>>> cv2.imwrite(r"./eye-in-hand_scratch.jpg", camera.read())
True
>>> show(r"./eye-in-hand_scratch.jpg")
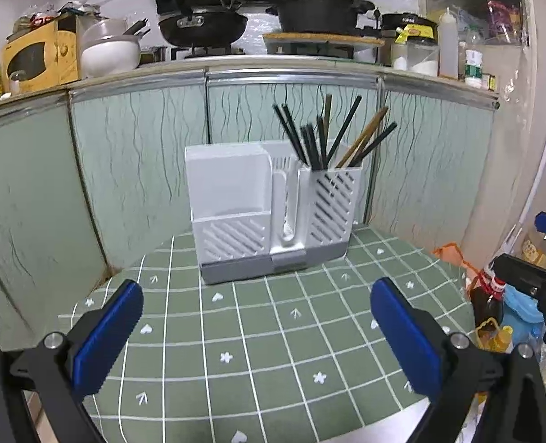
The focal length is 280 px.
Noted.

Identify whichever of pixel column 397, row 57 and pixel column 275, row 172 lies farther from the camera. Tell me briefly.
Pixel column 397, row 57 is further away.
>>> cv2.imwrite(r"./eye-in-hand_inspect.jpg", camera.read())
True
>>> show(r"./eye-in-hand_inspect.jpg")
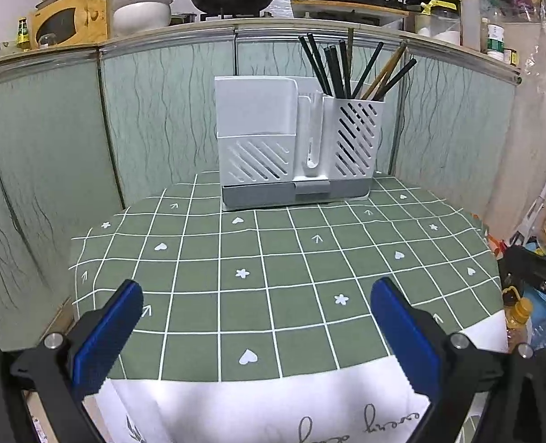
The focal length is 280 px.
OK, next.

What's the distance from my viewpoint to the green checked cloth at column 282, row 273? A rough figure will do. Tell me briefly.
29 cm from the camera.
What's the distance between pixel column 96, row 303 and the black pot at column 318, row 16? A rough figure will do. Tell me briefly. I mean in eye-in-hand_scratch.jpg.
It's about 95 cm.
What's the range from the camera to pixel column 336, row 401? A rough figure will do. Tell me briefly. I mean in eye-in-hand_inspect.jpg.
It's about 18 cm away.
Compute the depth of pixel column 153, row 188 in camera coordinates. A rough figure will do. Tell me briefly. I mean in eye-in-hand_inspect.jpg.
Estimated at 87 cm.
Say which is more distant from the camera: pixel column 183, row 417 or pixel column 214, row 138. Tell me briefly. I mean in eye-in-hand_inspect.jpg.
Pixel column 214, row 138 is the more distant one.
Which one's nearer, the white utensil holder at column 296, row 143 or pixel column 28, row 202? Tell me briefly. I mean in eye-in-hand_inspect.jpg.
The white utensil holder at column 296, row 143 is closer.
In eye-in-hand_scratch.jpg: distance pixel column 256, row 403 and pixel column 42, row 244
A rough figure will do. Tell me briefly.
Roughly 71 cm.
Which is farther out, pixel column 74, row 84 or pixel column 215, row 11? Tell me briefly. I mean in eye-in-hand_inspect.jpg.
Pixel column 215, row 11 sits farther back.
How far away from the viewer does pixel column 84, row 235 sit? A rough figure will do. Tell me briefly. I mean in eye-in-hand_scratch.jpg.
About 78 cm.
